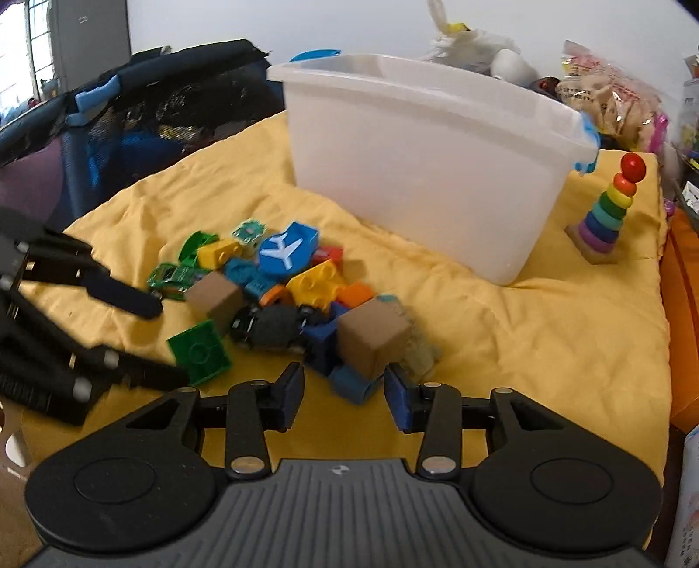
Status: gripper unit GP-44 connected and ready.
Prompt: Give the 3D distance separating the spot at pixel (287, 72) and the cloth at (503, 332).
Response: Around 25.8 cm, point to point.

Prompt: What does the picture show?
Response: A black robot gripper faces a pile of colorful blocks and small objects on a yellow cloth, with a large white bin and a rainbow ring stacker behind them.

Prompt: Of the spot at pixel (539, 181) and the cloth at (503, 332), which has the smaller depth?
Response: The spot at pixel (539, 181), I think.

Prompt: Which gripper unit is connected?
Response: GP-44

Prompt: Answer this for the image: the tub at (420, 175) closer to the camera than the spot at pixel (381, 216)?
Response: Yes

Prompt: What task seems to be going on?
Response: Picking up or sorting small objects

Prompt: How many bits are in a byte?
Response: Eight

